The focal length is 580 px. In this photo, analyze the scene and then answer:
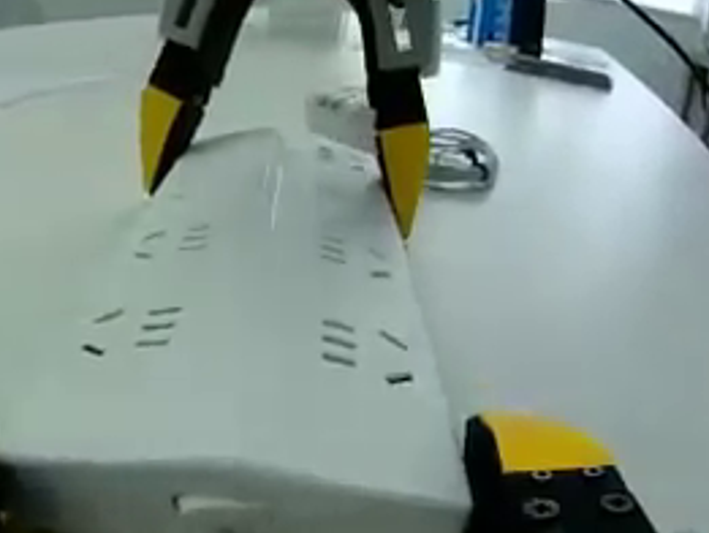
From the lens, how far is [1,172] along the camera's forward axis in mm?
265

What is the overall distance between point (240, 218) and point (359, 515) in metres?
0.11

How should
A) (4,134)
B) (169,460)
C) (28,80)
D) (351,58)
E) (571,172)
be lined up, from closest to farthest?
(169,460) → (4,134) → (571,172) → (28,80) → (351,58)

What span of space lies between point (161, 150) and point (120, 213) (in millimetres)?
34

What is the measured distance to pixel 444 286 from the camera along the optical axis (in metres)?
0.22

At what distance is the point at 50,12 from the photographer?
122.5 cm

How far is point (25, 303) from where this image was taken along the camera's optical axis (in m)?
0.17

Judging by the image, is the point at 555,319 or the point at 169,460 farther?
the point at 555,319

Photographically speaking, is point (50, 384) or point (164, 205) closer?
point (50, 384)

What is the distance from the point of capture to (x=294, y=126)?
1.314 ft

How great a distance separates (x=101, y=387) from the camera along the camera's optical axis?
0.338 ft

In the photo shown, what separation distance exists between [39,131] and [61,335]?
0.28 metres

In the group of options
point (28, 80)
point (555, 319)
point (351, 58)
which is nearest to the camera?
point (555, 319)

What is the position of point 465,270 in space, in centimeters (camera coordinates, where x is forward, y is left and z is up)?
(23.4, -4.6, -0.3)

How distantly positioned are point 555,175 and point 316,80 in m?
0.30

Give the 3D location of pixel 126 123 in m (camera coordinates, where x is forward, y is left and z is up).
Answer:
(0.369, 0.158, 0.098)

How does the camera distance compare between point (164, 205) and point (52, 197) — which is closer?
point (164, 205)

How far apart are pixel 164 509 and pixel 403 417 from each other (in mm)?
47

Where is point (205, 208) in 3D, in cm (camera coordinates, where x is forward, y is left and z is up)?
(18.4, 4.9, 1.9)

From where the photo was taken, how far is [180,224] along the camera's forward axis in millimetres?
173

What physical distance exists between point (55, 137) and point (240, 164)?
187 mm

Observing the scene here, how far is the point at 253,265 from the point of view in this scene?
5.89 inches

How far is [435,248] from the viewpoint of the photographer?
0.814 feet
